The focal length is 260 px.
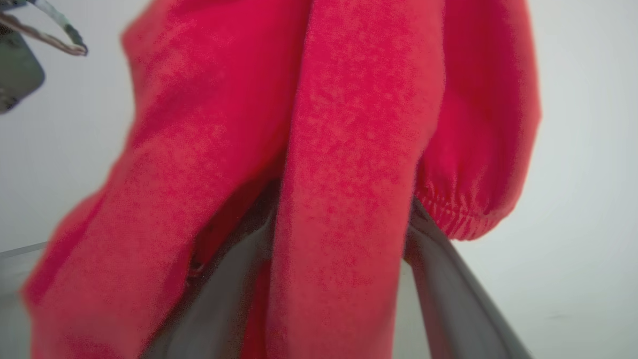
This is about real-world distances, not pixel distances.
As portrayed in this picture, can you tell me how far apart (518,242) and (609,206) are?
18.6 cm

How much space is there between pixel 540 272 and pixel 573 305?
0.086 m

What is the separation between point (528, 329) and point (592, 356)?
0.412 ft

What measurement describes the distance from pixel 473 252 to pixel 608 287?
273mm

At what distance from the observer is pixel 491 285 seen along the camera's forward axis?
0.671 m

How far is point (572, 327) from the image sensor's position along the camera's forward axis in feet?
1.743

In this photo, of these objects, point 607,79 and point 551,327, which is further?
point 551,327

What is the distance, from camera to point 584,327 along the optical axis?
51.4cm

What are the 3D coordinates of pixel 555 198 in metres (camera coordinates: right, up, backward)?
(0.508, -0.040, -0.551)

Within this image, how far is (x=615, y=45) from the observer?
1.495 ft

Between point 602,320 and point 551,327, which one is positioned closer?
point 602,320

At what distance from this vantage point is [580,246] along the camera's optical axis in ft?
1.697

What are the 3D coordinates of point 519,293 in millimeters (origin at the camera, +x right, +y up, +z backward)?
(494, -281, -617)

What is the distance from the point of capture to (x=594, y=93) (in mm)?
488

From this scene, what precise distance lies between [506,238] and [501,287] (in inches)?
5.21

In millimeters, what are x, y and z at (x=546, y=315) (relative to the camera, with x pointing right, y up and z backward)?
(527, -316, -573)

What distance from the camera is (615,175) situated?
469 mm

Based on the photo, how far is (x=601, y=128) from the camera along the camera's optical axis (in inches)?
19.02

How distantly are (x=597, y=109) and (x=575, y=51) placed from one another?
122 mm

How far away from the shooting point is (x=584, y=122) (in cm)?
50.5
